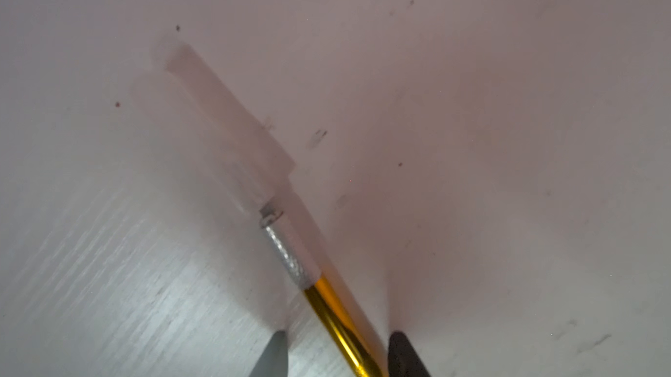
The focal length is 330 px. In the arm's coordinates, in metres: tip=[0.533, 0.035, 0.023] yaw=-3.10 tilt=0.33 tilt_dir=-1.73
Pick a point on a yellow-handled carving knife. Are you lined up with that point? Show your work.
Yellow-handled carving knife: at (326, 299)
Spot straight below the gripper: (336, 344)
Gap right in the picture ≈ -0.002 m
Gap up in the picture ≈ 0.013 m
Picture right, in the arm's axes = (cos(yaw), sin(yaw)) = (cos(-3.10), sin(-3.10)) = (-0.999, -0.042)
Picture up, in the arm's axes = (-sin(yaw), cos(yaw)) = (0.042, -0.999)
Move = gap right × picture right + gap up × picture up = -0.002 × (-0.999, -0.042) + 0.013 × (0.042, -0.999) = (0.003, -0.013) m
New position = tip + move = (0.533, 0.035) + (0.003, -0.013) = (0.536, 0.022) m
Distance to move = √(0.003² + (-0.013)²) = 0.013 m
Lined up (within 0.02 m)? 0.013 < 0.02, so yes
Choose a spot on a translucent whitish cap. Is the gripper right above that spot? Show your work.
Translucent whitish cap: at (227, 118)
Spot straight below the gripper: (336, 344)
Gap right in the picture ≈ -0.028 m
Gap up in the picture ≈ 0.063 m
Picture right, in the arm's axes = (cos(yaw), sin(yaw)) = (cos(-3.10), sin(-3.10)) = (-0.999, -0.042)
Picture up, in the arm's axes = (-sin(yaw), cos(yaw)) = (0.042, -0.999)
Move = gap right × picture right + gap up × picture up = -0.028 × (-0.999, -0.042) + 0.063 × (0.042, -0.999) = (0.031, -0.062) m
New position = tip + move = (0.533, 0.035) + (0.031, -0.062) = (0.564, -0.027) m
Distance to move = √(0.031² + (-0.062)²) = 0.069 m
Lined up (within 0.02 m)? 0.069 ≥ 0.02, so no
